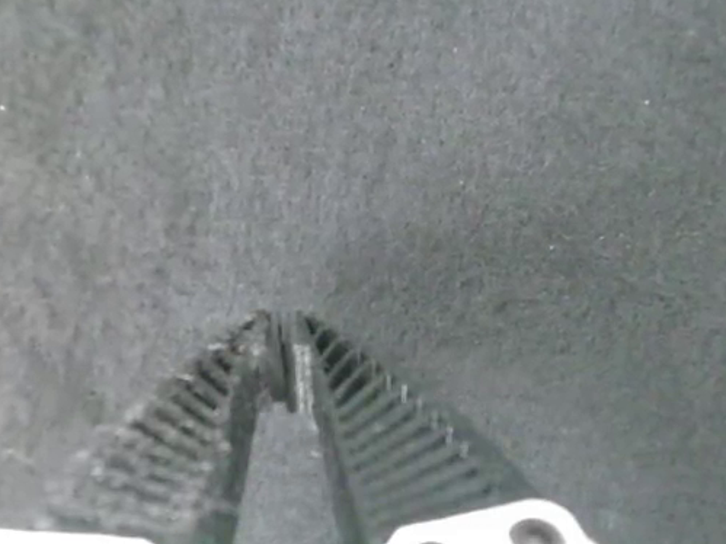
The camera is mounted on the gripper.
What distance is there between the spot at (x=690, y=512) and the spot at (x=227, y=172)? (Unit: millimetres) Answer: I get 129 mm.
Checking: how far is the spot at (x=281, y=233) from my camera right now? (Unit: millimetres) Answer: Close to 136 mm.
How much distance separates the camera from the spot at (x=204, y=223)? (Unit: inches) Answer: 5.3 in.
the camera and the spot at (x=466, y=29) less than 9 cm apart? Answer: No.
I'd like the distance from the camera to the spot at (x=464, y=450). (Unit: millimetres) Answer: 93 mm from the camera.
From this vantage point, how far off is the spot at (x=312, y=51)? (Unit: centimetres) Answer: Roughly 12.9 cm.
